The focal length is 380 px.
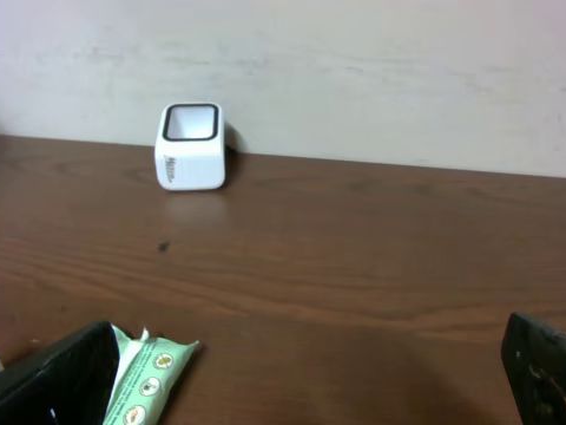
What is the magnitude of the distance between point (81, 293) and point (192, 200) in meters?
0.183

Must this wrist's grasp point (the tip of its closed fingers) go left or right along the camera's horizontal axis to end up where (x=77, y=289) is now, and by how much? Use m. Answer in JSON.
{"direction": "left", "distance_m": 0.193}

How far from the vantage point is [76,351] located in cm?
8.1

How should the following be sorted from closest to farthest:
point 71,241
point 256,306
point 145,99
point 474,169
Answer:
point 256,306, point 71,241, point 474,169, point 145,99

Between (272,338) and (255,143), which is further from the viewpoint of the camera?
(255,143)

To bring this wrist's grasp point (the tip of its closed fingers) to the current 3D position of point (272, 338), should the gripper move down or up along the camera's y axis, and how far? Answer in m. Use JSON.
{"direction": "down", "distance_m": 0.066}

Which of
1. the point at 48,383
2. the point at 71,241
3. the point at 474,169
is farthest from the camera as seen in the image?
the point at 474,169

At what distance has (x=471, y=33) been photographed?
0.492 m

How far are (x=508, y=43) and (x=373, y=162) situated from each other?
9.58 inches

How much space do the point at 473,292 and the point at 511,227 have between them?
148 millimetres

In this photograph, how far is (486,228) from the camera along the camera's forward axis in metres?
0.443

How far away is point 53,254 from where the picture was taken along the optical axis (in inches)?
15.95

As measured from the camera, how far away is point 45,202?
498 mm

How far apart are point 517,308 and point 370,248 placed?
0.147 m

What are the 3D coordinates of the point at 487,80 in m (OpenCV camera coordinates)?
(0.287, -0.184, 0.516)

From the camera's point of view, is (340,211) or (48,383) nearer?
(48,383)

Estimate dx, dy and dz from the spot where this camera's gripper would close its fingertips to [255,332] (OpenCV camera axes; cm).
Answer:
(-2.7, 6.3, 21.9)

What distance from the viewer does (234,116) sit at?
61.1 centimetres

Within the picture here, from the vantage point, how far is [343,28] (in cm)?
52.0

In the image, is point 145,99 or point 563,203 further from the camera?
point 145,99

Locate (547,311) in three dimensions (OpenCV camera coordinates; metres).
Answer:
(0.237, 0.088, 0.328)

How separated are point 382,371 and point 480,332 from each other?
0.096m

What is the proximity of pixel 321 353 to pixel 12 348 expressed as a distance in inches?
9.34

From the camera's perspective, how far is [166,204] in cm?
49.1

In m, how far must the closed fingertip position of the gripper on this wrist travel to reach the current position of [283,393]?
0.195

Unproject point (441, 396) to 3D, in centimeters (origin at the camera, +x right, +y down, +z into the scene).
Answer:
(11.1, 12.8, 26.0)

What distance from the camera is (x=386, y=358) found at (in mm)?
289
